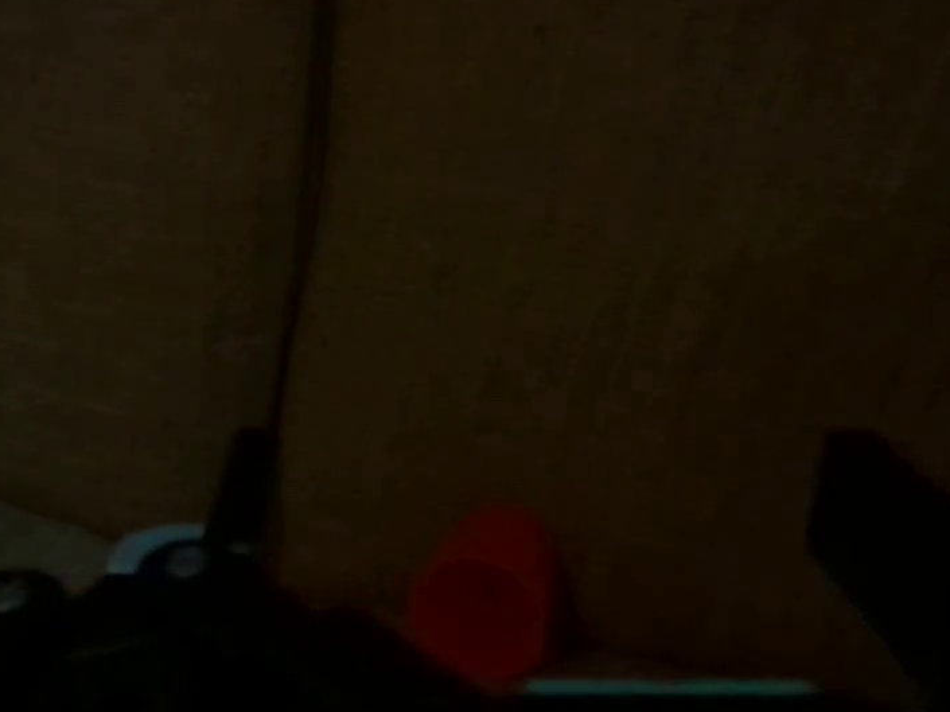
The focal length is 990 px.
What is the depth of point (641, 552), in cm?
57.1
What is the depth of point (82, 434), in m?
0.66
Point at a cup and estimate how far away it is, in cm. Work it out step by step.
Pixel: (487, 595)
Endpoints: (436, 552), (558, 642)
Apparent size = √((558 - 436)² + (642 - 552)²) = 152 px
Physical size ≈ 8.9 cm
Depth = focal length · physical size / apparent size = 990 · 8.9 / 152 = 58.0 cm
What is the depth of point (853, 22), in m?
0.47
